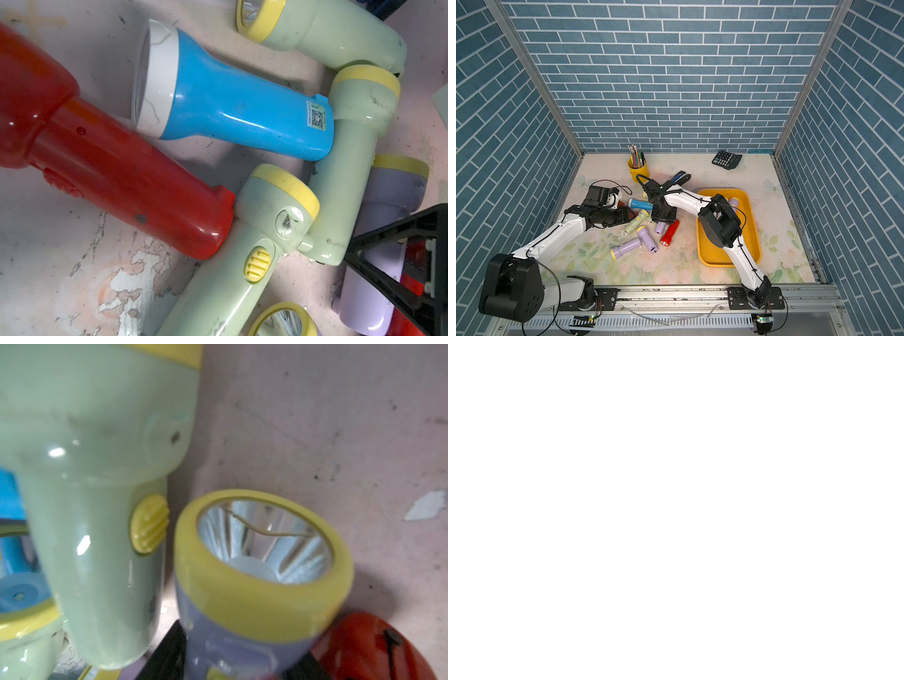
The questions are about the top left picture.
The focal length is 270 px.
the point at (x=334, y=7) ↔ the green flashlight @ (x=230, y=301) distance	16.6 cm.
camera range to the green flashlight @ (x=230, y=301)	13.2 cm.
real distance the point at (x=80, y=11) to the point at (x=87, y=313)	14.4 cm.
the point at (x=80, y=11) z distance from camera	15.3 cm.
